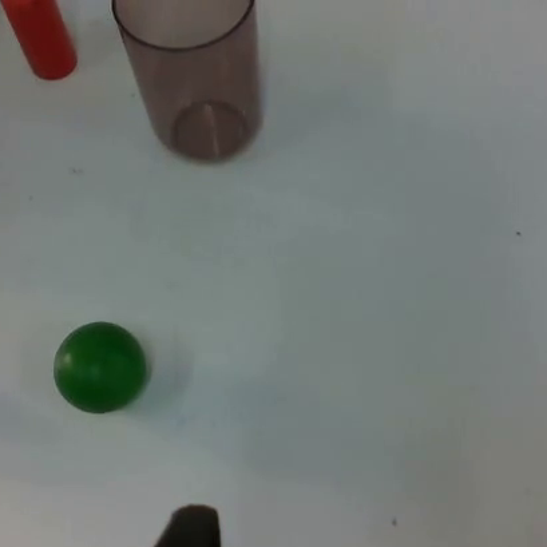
Determine whether the green ball is narrower than 10 cm.
a) Yes
b) No
a
Say which is nearer to the lens: the cup or the red cylinder.
a) the cup
b) the red cylinder
a
